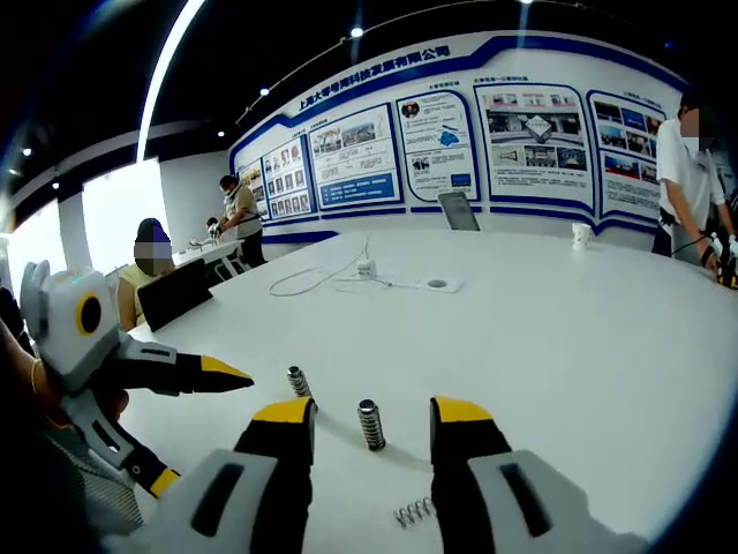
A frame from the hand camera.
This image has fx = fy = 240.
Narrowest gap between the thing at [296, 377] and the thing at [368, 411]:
70mm
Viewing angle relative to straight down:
71 deg
